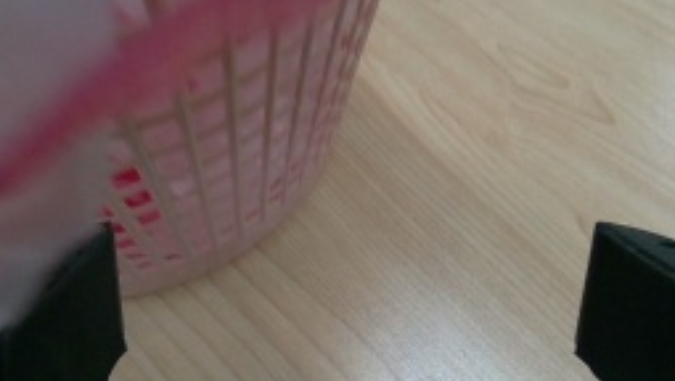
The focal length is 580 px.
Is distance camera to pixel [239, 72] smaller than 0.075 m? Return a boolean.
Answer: false
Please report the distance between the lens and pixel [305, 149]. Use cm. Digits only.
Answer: 18.1
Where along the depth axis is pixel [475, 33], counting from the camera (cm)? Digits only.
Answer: 27.9
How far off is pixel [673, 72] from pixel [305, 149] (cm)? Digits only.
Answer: 18.9
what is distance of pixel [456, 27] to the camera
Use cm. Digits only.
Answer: 28.0
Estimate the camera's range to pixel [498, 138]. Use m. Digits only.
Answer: 0.250
